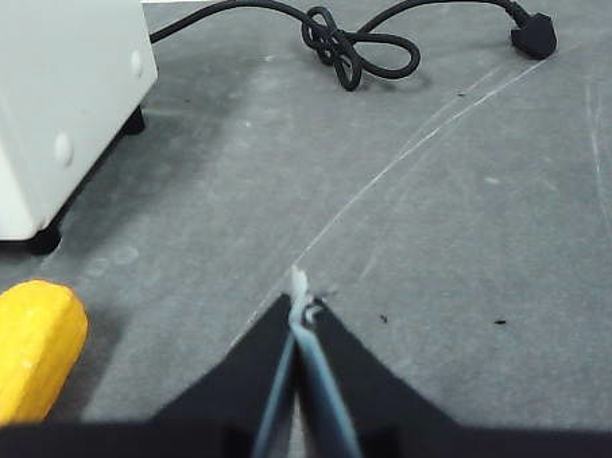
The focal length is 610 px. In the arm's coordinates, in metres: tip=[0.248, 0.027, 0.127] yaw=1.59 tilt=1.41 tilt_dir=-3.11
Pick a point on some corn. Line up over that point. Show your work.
Corn: at (7, 375)
Spot straight below the gripper: below the image
Error right in the image ~ -0.114 m
Error up in the image ~ 0.061 m
Image right, in the arm's axes = (cos(yaw), sin(yaw)) = (cos(1.59), sin(1.59)) = (-0.019, 1.000)
Image up, in the arm's axes = (-sin(yaw), cos(yaw)) = (-1.000, -0.019)
Move = error right * image right + error up * image up = -0.114 * (-0.019, 1.000) + 0.061 * (-1.000, -0.019) = (-0.059, -0.115) m
Target = tip + move = (0.248, 0.027) + (-0.059, -0.115) = (0.189, -0.088) m
Length of the move = sqrt((-0.059)**2 + (-0.115)**2) = 0.129 m
Lined up before moving (within 0.02 m)? 0.129 >= 0.02, so no
